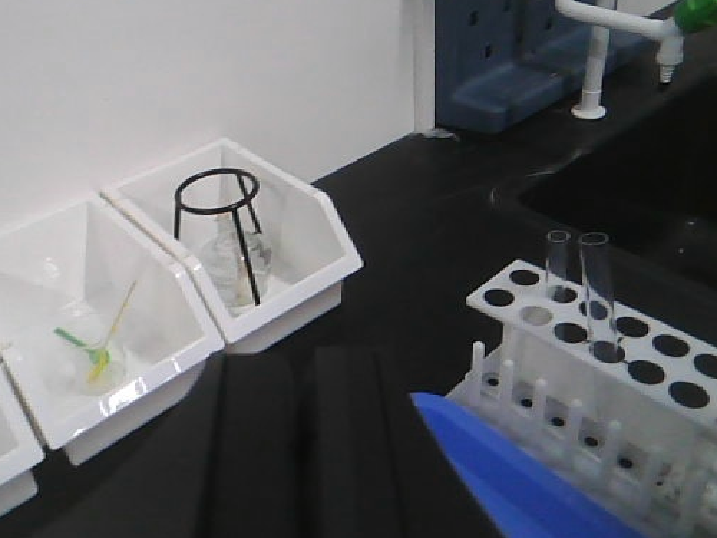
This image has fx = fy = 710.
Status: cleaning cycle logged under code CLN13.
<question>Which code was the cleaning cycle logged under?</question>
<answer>CLN13</answer>
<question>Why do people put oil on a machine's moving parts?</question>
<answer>Oil reduces friction, so the parts move smoothly and wear out more slowly.</answer>
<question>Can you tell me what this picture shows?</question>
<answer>It shows a black lab bench with white bins holding a few items, a white rack with clear glass tubes, and a sink with a white tap in the background.</answer>
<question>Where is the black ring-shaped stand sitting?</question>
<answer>It is in one of the white bins, around a clear glass container.</answer>
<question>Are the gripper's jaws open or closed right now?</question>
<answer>They look closed.</answer>
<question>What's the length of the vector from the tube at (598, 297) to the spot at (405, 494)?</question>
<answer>45.1 cm</answer>
